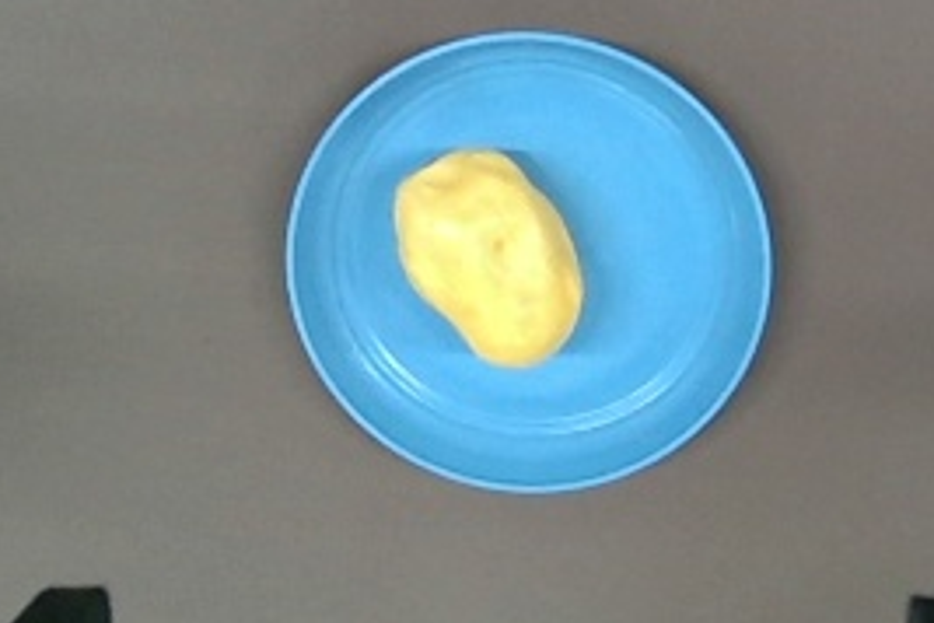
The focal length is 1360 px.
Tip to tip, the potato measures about 3 in.
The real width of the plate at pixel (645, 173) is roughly 8 in.
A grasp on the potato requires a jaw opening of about 2 in.
